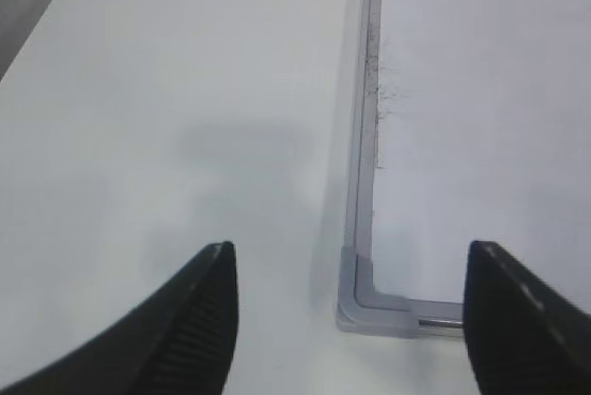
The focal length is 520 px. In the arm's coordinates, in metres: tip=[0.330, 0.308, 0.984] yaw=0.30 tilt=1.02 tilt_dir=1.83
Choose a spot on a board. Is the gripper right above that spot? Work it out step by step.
Board: pixel (512, 137)
Going straight down, the gripper lands: below the image
Gap right in the image: about 0.130 m
Gap up in the image: about 0.184 m
Image right, in the arm's axes = (cos(yaw), sin(yaw)) = (cos(0.30), sin(0.30)) = (0.955, 0.296)
Image up, in the arm's axes = (-sin(yaw), cos(yaw)) = (-0.296, 0.955)
Move = gap right * image right + gap up * image up = 0.130 * (0.955, 0.296) + 0.184 * (-0.296, 0.955) = (0.070, 0.214) m
Goal = tip + move = (0.330, 0.308) + (0.070, 0.214) = (0.400, 0.522) m
Length of the move = sqrt(0.070^2 + 0.214^2) = 0.225 m
Lined up (within 0.02 m)? 0.225 >= 0.02, so no
